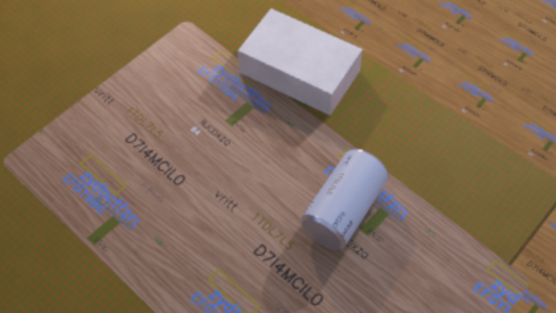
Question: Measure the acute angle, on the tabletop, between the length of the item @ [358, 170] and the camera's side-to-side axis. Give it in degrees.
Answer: 58 degrees

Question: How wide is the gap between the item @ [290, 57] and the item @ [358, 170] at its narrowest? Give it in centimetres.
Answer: 9 centimeters

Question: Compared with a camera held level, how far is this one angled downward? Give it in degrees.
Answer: 58 degrees

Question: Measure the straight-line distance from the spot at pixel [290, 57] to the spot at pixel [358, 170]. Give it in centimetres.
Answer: 21 centimeters

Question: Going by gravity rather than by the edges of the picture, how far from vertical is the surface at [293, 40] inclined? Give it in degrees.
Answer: 90 degrees

